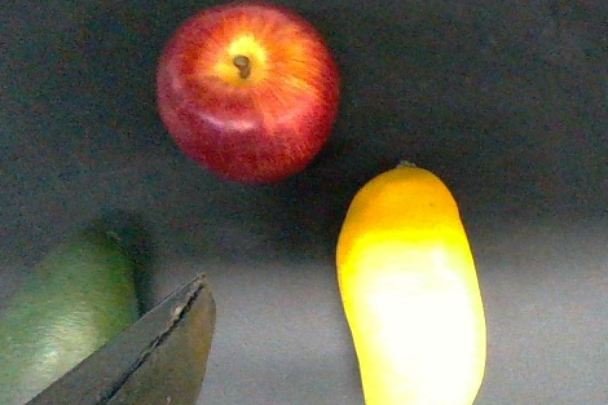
planar fingertip move to the dark green fruit @ (52, 321) = 0.131 metres to the left; 0.077 metres down
gripper advance to level with the dark green fruit @ (52, 321) = 0.064 metres
fingertip proximity winner the red apple @ (246, 89) vs the yellow-orange mango @ (414, 309) = the yellow-orange mango
